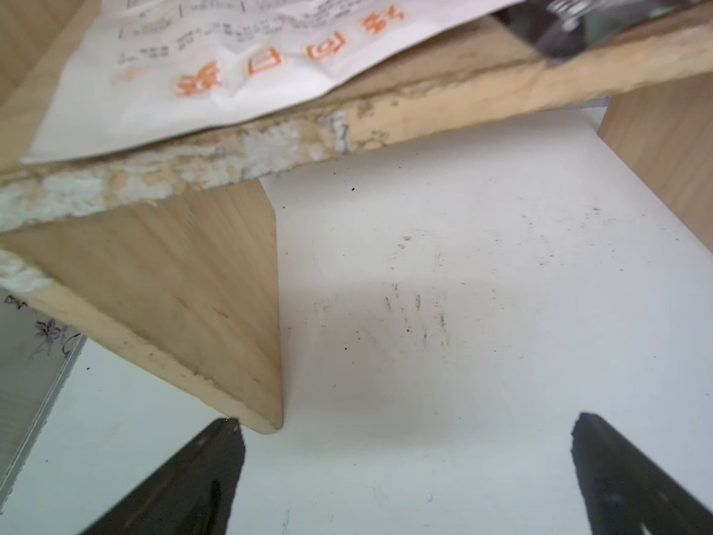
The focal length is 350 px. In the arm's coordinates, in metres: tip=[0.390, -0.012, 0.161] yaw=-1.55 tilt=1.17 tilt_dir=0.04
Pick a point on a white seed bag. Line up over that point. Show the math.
White seed bag: pixel (241, 21)
Where the gripper would land: (421, 494)
Offset right in the image ~ -0.042 m
Offset up in the image ~ 0.082 m
Image right, in the arm's axes = (cos(yaw), sin(yaw)) = (cos(-1.55), sin(-1.55)) = (0.021, -1.000)
Image up, in the arm's axes = (-sin(yaw), cos(yaw)) = (1.000, 0.021)
Move = offset right * image right + offset up * image up = -0.042 * (0.021, -1.000) + 0.082 * (1.000, 0.021) = (0.081, 0.044) m
Goal = tip + move = (0.390, -0.012) + (0.081, 0.044) = (0.471, 0.032) m
Distance to move = sqrt(0.081**2 + 0.044**2) = 0.092 m
Lined up already (within 0.02 m)? 0.092 >= 0.02, so no
